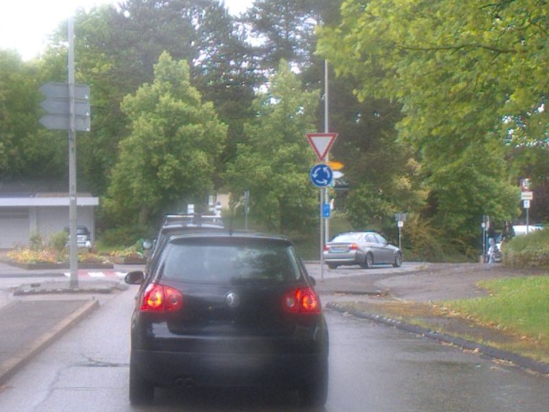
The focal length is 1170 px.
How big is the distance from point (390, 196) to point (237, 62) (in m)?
14.0

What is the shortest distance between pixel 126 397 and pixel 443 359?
16.4ft

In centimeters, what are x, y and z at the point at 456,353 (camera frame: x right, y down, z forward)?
(229, 178, 1496)

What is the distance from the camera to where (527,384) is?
12213mm

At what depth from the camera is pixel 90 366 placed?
1267 cm

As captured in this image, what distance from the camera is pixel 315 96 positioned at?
69727 mm

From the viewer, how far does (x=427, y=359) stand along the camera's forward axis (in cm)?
1406

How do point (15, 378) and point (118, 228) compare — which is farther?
point (118, 228)

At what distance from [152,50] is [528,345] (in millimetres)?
58225

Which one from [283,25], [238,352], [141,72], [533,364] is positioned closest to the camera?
[238,352]

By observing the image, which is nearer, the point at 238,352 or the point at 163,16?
the point at 238,352

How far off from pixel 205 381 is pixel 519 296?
13204mm

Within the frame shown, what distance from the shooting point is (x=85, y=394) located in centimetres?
1072

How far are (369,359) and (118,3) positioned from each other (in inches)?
2469

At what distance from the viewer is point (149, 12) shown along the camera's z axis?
74.8 meters

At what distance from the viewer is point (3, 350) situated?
13.2 meters

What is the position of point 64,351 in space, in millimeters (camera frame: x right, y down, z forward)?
(-2563, 1682, 14118)

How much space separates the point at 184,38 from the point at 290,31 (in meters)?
7.01

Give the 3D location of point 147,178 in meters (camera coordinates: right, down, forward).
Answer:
(-7.05, -1.45, 64.57)

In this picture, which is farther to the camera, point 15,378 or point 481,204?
point 481,204

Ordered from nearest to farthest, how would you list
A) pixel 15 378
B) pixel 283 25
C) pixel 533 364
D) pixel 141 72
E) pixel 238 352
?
pixel 238 352 < pixel 15 378 < pixel 533 364 < pixel 141 72 < pixel 283 25

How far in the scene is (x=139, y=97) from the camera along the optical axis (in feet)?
216

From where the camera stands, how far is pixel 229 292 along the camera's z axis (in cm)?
954
